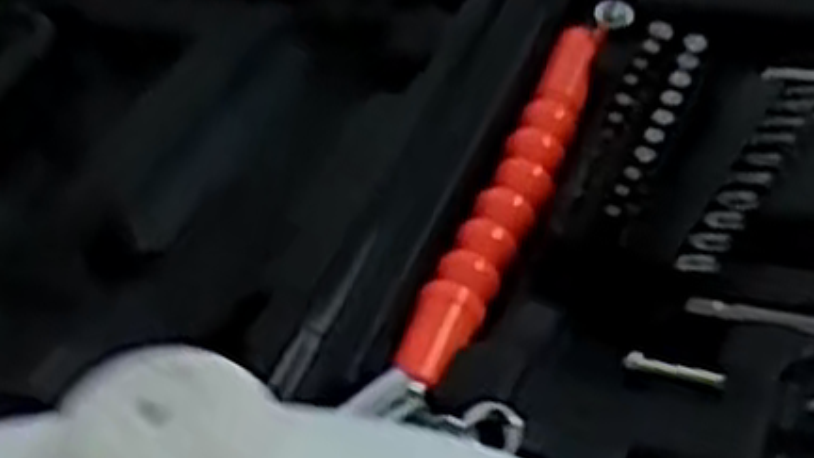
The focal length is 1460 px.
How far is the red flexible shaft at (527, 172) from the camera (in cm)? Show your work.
Edges: (616, 0), (410, 388)
Real size: about 11.0 cm
Size in the image = sqrt((616 - 410)^2 + (388 - 0)^2) = 439 px
Distance = focal length * real size / size in the image = 1460 * 11.0 / 439 = 36.6 cm
